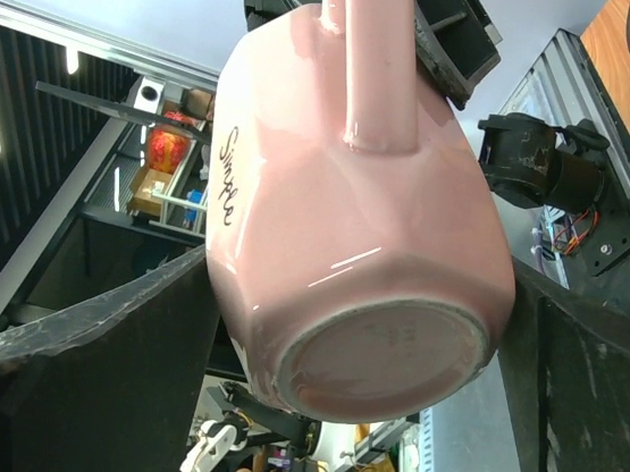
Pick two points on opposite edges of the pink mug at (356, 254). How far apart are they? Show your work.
Physical size ~ 10.4 cm
Opposite edges: (280, 19), (408, 414)
Size in pixels = sqrt((408 - 280)**2 + (414 - 19)**2) = 415 px
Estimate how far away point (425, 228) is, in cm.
9.3
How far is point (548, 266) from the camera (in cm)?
58.8
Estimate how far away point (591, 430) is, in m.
0.07
